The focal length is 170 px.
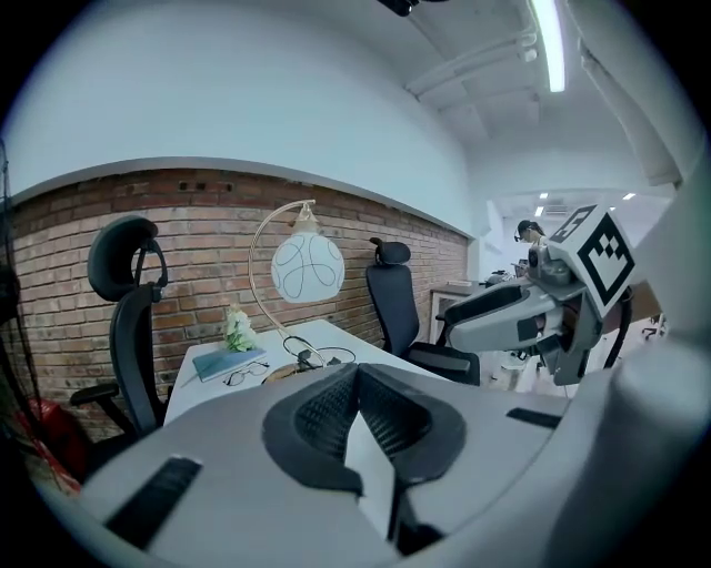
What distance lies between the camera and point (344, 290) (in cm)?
94.5

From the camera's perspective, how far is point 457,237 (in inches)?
81.12

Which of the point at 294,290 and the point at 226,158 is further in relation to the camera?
the point at 226,158

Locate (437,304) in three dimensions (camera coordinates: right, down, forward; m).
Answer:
(0.803, 0.215, 1.601)

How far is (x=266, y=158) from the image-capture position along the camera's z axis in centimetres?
49.7

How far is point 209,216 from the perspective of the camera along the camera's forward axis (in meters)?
0.501

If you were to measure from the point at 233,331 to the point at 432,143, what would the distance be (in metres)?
2.114

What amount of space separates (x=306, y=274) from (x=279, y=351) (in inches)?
15.56

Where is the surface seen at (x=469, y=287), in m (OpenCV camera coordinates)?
(1.223, 0.048, 1.644)

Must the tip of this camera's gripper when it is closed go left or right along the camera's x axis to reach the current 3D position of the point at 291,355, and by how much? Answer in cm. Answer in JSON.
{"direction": "left", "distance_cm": 21.6}

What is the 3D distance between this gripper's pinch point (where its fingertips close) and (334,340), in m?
0.514

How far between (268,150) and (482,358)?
7.773 feet

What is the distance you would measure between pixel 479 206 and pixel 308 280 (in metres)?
3.092

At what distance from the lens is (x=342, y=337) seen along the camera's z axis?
2.006 feet

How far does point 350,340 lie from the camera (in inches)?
23.18

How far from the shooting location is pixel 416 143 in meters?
1.109

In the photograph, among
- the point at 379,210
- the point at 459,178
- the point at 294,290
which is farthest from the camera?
the point at 459,178

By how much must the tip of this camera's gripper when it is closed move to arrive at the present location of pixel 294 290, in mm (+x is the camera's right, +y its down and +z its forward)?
(-104, -43, 136)

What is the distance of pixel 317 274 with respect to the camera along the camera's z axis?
0.808 feet

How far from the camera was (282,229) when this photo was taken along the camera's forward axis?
2.296 feet

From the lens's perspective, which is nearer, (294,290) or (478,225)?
(294,290)

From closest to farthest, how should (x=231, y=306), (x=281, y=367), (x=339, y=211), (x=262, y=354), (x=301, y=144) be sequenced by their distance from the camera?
(x=281, y=367) < (x=262, y=354) < (x=231, y=306) < (x=301, y=144) < (x=339, y=211)

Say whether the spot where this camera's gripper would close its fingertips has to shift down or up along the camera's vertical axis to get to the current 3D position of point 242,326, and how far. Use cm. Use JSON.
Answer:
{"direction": "down", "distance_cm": 8.6}

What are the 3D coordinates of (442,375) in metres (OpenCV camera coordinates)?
(0.314, 0.343, 0.537)

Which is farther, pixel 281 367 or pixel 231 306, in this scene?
pixel 231 306

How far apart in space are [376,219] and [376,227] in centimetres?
6.0

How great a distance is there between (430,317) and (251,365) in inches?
65.58
